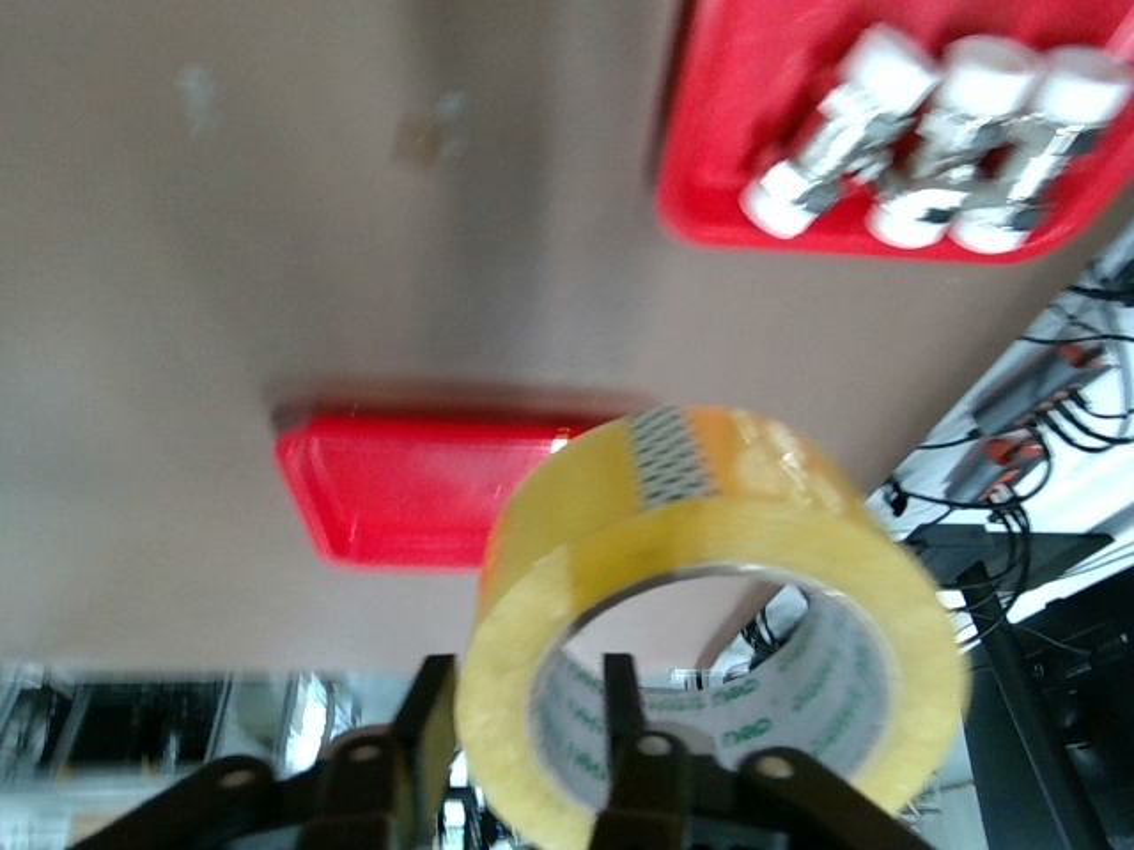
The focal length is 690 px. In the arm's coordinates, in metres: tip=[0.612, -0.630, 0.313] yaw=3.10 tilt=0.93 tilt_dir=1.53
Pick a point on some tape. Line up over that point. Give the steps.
Tape: pixel (670, 494)
Going straight down, the gripper lands at: (529, 692)
Error right in the picture ≈ 0.031 m
Error up in the picture ≈ 0.048 m
Picture right, in the arm's axes = (cos(yaw), sin(yaw)) = (cos(3.10), sin(3.10)) = (-0.999, 0.042)
Picture up, in the arm's axes = (-sin(yaw), cos(yaw)) = (-0.042, -0.999)
Move = error right * picture right + error up * picture up = 0.031 * (-0.999, 0.042) + 0.048 * (-0.042, -0.999) = (-0.033, -0.047) m
Goal = tip + move = (0.612, -0.630) + (-0.033, -0.047) = (0.579, -0.677) m
Length of the move = sqrt((-0.033)^2 + (-0.047)^2) = 0.057 m
Lined up to begin with (within 0.02 m)? 0.057 >= 0.02, so no
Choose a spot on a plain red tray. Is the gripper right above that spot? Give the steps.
Plain red tray: pixel (757, 57)
Going straight down, the gripper lands at: (529, 692)
Error right in the picture ≈ 0.107 m
Error up in the picture ≈ -0.023 m (measured in the arm's xy plane; from this camera angle, the point appears above the landing spot)
Picture right, in the arm's axes = (cos(yaw), sin(yaw)) = (cos(3.10), sin(3.10)) = (-0.999, 0.042)
Picture up, in the arm's axes = (-sin(yaw), cos(yaw)) = (-0.042, -0.999)
Move = error right * picture right + error up * picture up = 0.107 * (-0.999, 0.042) + (-0.023) * (-0.042, -0.999) = (-0.106, 0.027) m
Goal = tip + move = (0.612, -0.630) + (-0.106, 0.027) = (0.506, -0.603) m
Length of the move = sqrt((-0.106)^2 + 0.027^2) = 0.109 m
Lined up (within 0.02 m)? 0.109 >= 0.02, so no
